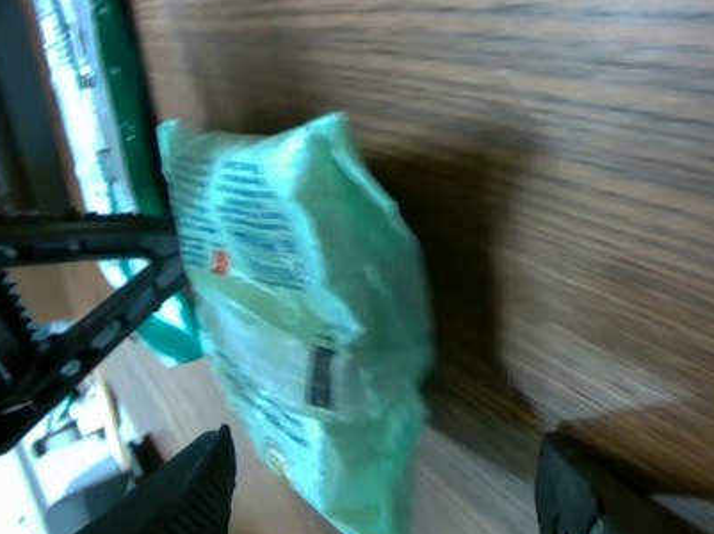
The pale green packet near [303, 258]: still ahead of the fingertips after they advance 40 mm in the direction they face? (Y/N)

N.

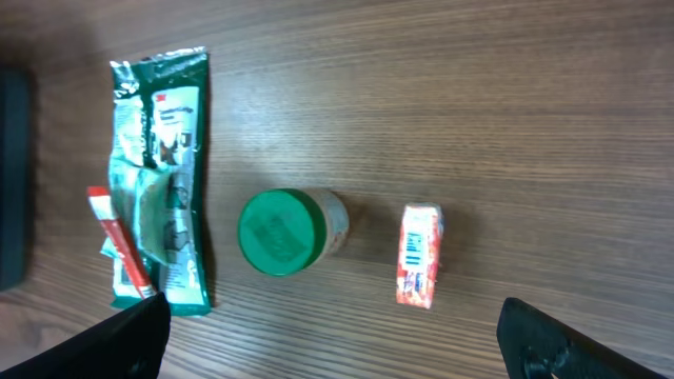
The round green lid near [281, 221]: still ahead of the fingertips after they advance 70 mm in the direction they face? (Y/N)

Y.

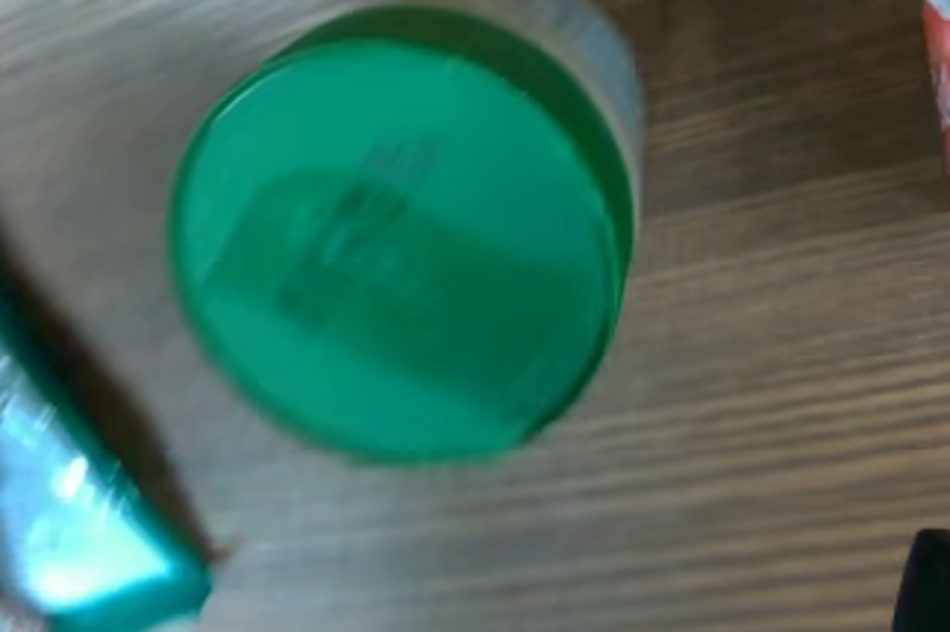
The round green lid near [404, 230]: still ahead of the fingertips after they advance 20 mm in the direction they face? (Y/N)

Y.

